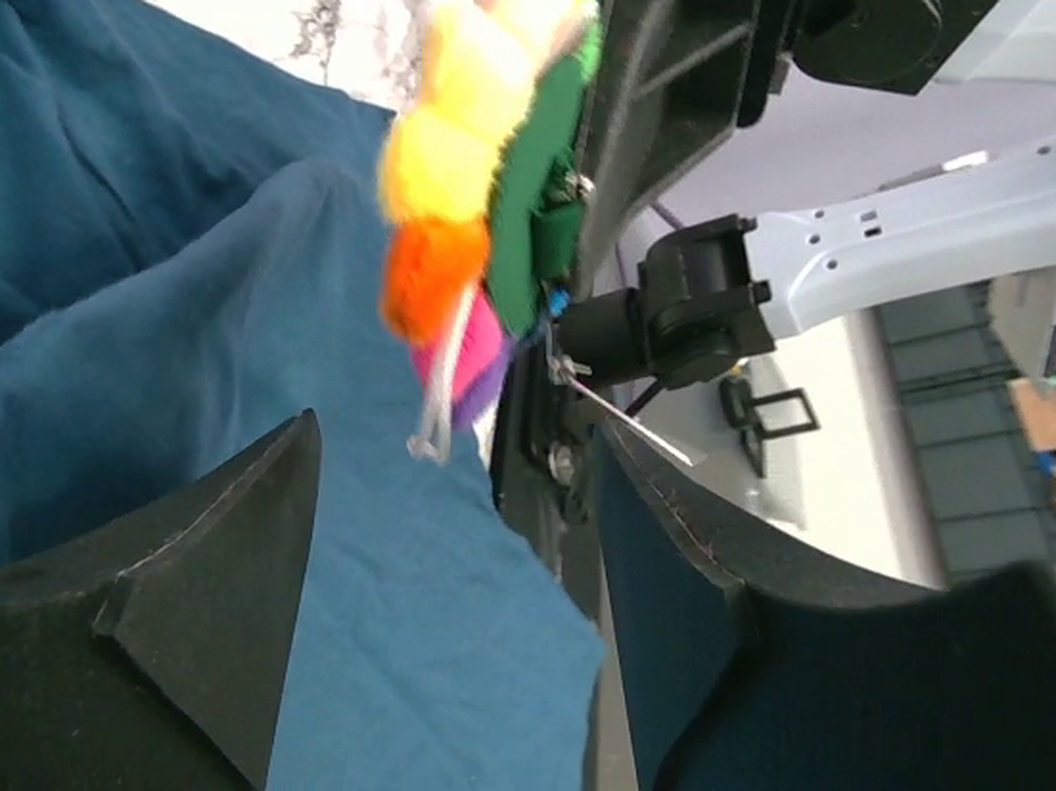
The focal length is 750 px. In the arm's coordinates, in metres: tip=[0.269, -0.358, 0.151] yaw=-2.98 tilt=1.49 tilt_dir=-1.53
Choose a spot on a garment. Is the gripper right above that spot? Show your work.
Garment: at (127, 234)
Where the gripper would land: (88, 542)
Offset right in the picture ≈ -0.019 m, ignoring height (the point only appears right of the landing spot because of the viewpoint)
Offset up in the picture ≈ 0.096 m
Picture right, in the arm's axes = (cos(yaw), sin(yaw)) = (cos(-2.98), sin(-2.98)) = (-0.987, -0.161)
Picture up, in the arm's axes = (-sin(yaw), cos(yaw)) = (0.161, -0.987)
Move = offset right × picture right + offset up × picture up = -0.019 × (-0.987, -0.161) + 0.096 × (0.161, -0.987) = (0.034, -0.092) m
Target = tip + move = (0.269, -0.358) + (0.034, -0.092) = (0.303, -0.450) m
Distance to move = √(0.034² + (-0.092)²) = 0.098 m
Lined up (within 0.02 m)? 0.098 ≥ 0.02, so no
